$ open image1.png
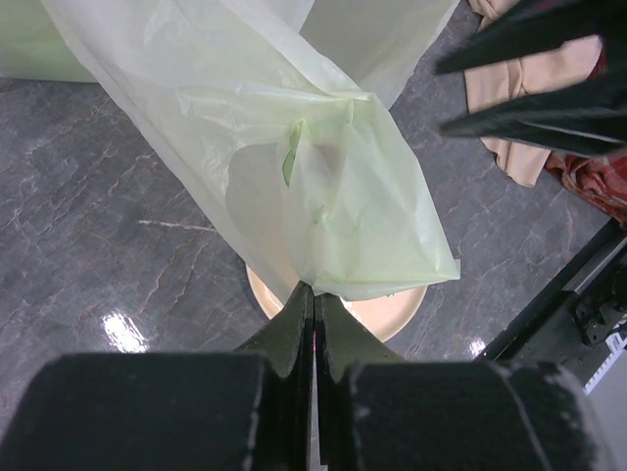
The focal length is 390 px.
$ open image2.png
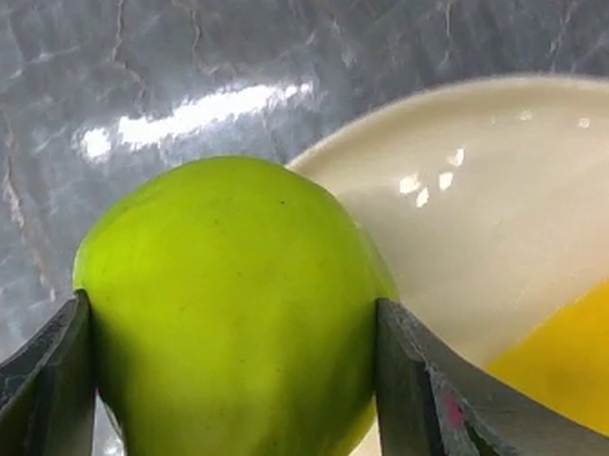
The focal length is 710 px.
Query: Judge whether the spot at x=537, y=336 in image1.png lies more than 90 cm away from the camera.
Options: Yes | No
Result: No
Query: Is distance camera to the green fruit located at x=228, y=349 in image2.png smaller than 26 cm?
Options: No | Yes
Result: Yes
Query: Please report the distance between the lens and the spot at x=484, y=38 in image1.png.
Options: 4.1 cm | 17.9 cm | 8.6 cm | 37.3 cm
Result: 17.9 cm
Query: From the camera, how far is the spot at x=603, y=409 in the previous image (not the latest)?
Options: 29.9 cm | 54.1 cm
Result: 54.1 cm
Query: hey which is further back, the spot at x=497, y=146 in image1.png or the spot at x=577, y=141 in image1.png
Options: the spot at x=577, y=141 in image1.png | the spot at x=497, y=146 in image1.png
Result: the spot at x=497, y=146 in image1.png
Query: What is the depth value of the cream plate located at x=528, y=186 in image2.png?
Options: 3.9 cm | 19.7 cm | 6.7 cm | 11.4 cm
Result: 19.7 cm
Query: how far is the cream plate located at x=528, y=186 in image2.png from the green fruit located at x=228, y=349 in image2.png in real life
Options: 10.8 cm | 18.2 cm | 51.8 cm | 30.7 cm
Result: 10.8 cm
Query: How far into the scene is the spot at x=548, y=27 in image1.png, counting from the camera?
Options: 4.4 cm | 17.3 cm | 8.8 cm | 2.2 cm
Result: 17.3 cm
